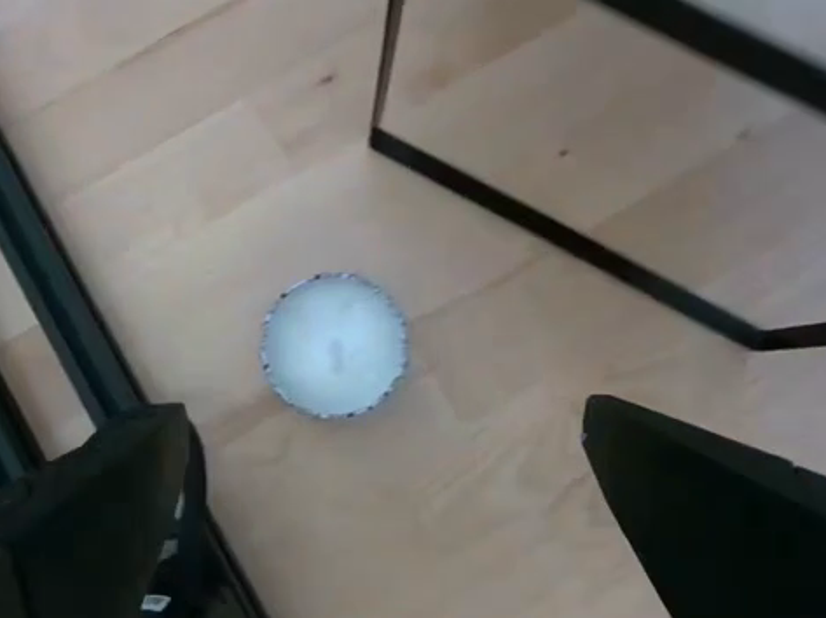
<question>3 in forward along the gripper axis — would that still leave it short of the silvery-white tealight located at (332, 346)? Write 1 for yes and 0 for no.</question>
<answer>1</answer>
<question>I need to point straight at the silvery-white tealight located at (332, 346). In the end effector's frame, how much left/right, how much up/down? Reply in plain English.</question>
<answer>Aligning the claw with the silvery-white tealight located at (332, 346) in the end effector's frame takes 0.4 in to the left and 1.2 in down.</answer>
